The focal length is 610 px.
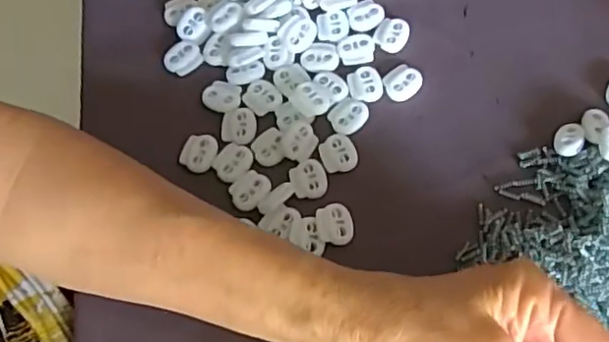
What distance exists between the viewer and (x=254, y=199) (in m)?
0.328

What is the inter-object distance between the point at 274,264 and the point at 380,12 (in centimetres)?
18.5

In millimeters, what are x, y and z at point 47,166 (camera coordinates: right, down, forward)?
(-116, -2, 295)

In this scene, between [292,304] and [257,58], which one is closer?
[292,304]

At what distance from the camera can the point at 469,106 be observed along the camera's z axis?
1.119 feet

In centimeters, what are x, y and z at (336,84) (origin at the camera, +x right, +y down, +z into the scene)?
(2.0, -5.0, 35.1)

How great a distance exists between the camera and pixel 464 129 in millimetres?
336

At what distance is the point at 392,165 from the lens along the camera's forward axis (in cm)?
33.3

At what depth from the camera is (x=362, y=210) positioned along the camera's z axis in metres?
0.323

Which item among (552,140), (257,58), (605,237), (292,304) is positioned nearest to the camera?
(292,304)

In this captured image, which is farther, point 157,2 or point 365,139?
point 157,2

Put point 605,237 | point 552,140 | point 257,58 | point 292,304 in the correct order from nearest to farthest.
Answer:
point 292,304 → point 605,237 → point 552,140 → point 257,58

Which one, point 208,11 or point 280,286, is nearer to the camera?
point 280,286

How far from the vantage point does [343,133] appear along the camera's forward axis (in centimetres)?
34.0

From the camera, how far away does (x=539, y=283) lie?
227 millimetres

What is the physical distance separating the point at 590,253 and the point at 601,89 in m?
0.103

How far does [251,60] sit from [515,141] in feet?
0.517

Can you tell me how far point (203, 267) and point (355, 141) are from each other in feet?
0.386

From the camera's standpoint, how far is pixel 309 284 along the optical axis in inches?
9.57

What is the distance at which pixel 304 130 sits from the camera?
0.339m

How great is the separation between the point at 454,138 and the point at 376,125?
0.145 ft

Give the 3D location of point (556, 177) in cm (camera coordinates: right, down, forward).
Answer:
(13.4, 0.3, 31.1)

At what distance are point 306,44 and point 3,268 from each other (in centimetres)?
20.3
